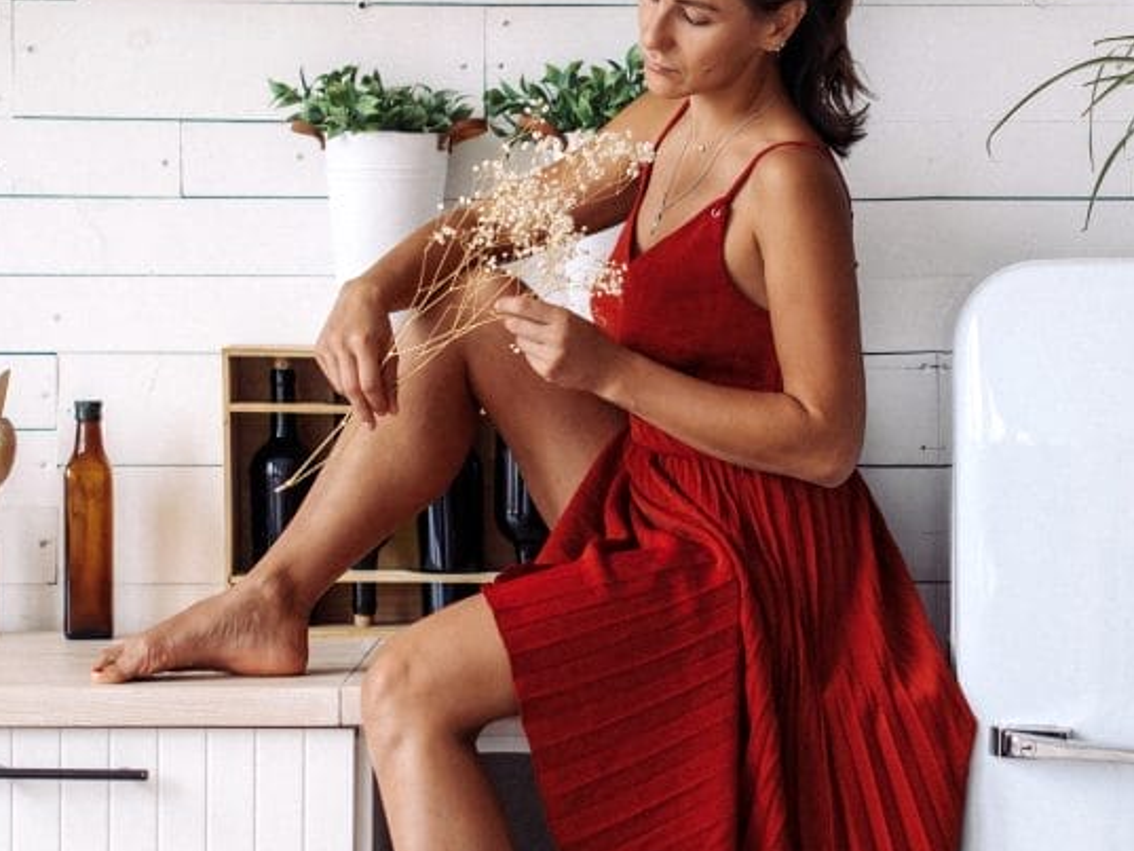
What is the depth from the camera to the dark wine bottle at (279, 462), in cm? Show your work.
Opposite edges: (274, 364), (274, 544)
True size across the line of sight ≈ 19.2 cm
Size in the image = 544 − 364 = 180 px
Focal length ≈ 2570 px
Depth = focal length × true size / size in the image = 2570 × 19.2 / 180 = 274.1 cm
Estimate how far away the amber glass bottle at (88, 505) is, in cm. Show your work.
Opposite edges: (88, 400), (88, 641)
True size across the line of sight ≈ 25.8 cm
Size in the image = 641 − 400 = 241 px
Depth = focal length × true size / size in the image = 2570 × 25.8 / 241 = 275.1 cm
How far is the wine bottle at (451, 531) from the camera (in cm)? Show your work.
Opposite edges: (470, 451), (467, 594)
True size across the line of sight ≈ 15.0 cm
Size in the image = √((470 − 467)² + (594 − 451)²) = 143 px
Depth = focal length × true size / size in the image = 2570 × 15.0 / 143 = 269.6 cm
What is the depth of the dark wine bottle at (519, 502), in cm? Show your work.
Opposite edges: (495, 441), (542, 547)
True size across the line of sight ≈ 12.2 cm
Size in the image = √((542 − 495)² + (547 − 441)²) = 116 px
Depth = focal length × true size / size in the image = 2570 × 12.2 / 116 = 270.3 cm
